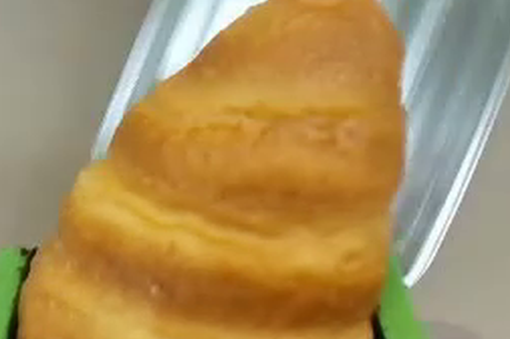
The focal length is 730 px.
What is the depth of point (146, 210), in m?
0.114
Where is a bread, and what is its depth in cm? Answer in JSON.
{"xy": [202, 293], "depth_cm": 10.7}
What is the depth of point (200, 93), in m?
0.118
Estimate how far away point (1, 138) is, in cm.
28.6
